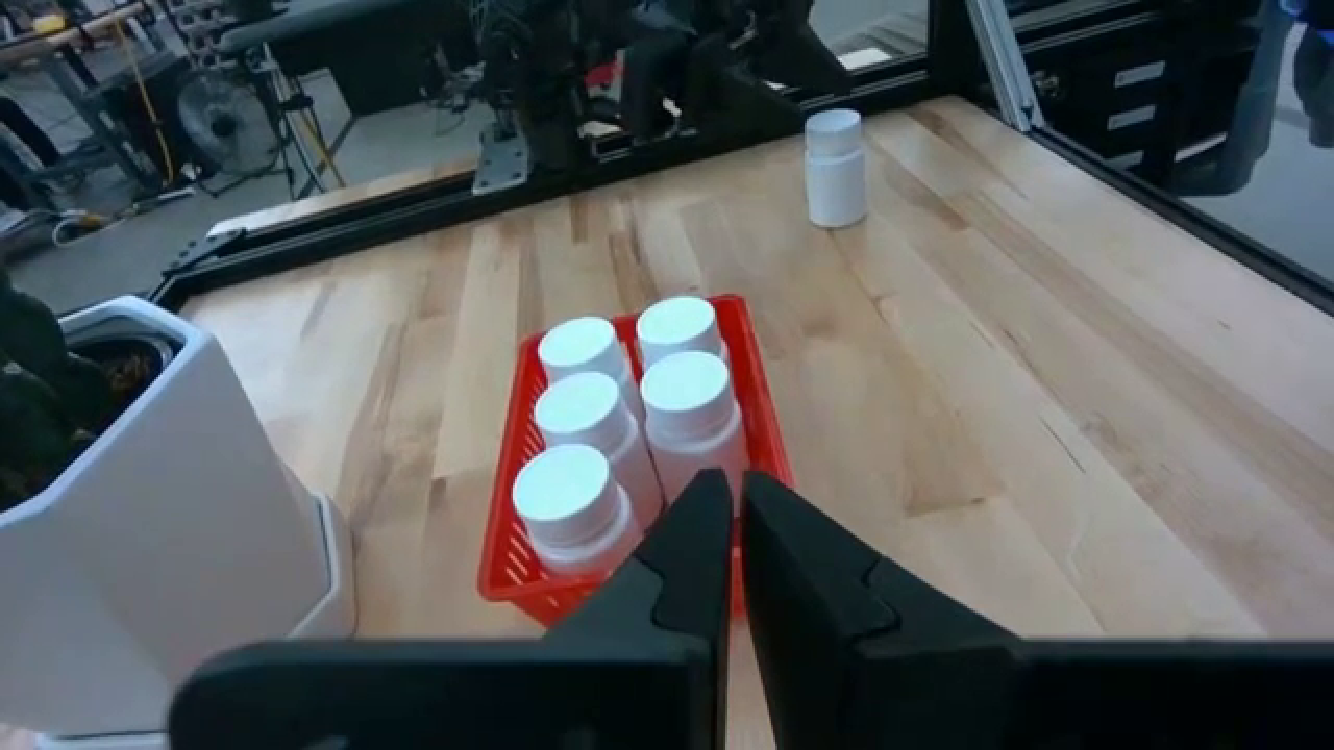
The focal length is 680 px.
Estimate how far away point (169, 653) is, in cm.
22.6
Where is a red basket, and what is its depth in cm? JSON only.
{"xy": [515, 582], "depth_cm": 24.4}
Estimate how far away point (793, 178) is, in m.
0.545
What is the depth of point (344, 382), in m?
0.449
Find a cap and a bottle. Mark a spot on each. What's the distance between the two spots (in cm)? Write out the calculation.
Cap: at (567, 496), depth ~ 23.1 cm
Bottle: at (580, 415), depth ~ 26.3 cm
Gap across the image ~ 2.6 cm
Depth gap = 26.3 - 23.1 = 3.2 cm
Distance = sqrt(gap across the image**2 + depth gap**2) = sqrt(2.6**2 + 3.2**2) = 4.1 cm
